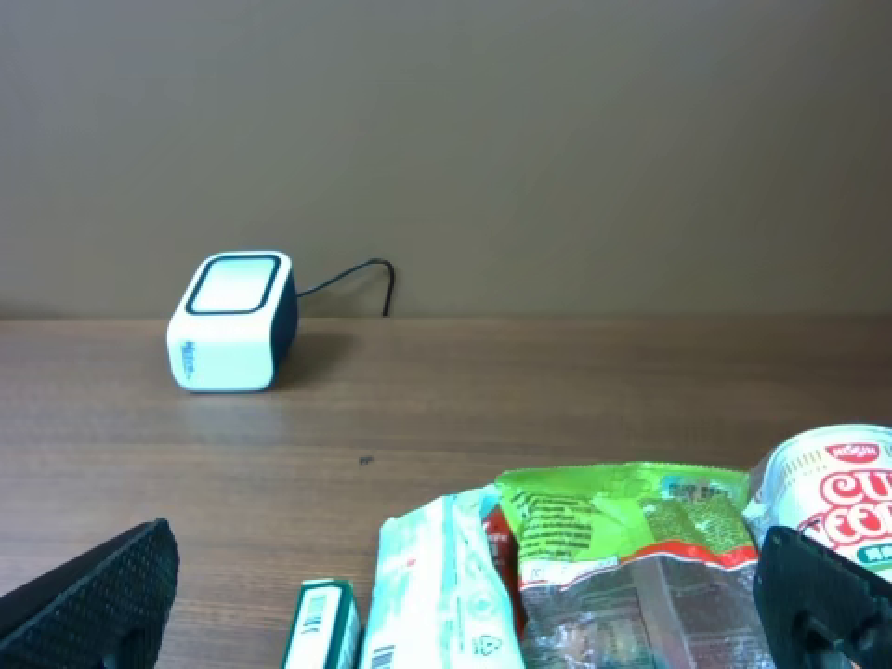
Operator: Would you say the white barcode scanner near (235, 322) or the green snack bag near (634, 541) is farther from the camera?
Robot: the white barcode scanner
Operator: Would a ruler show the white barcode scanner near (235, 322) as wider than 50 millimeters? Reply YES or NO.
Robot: YES
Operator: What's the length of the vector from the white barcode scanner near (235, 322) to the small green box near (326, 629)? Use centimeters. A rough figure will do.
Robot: 30 centimeters
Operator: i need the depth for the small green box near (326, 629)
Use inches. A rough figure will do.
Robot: 10 inches
